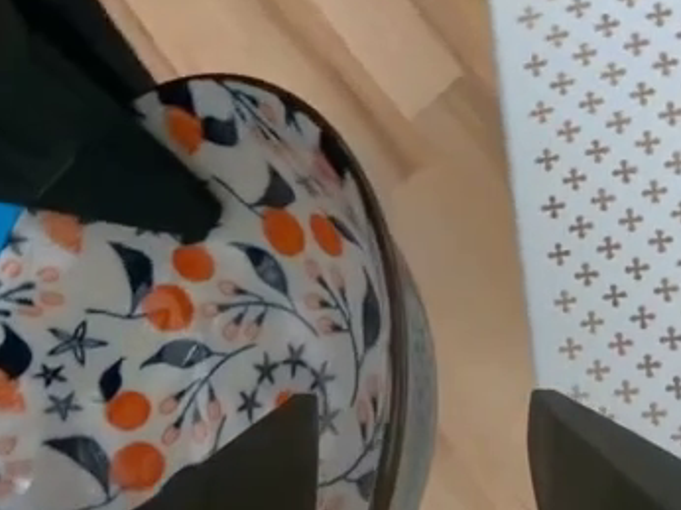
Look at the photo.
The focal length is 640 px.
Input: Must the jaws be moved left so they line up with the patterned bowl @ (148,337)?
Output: Yes
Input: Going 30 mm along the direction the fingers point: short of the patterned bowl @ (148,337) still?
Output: Yes
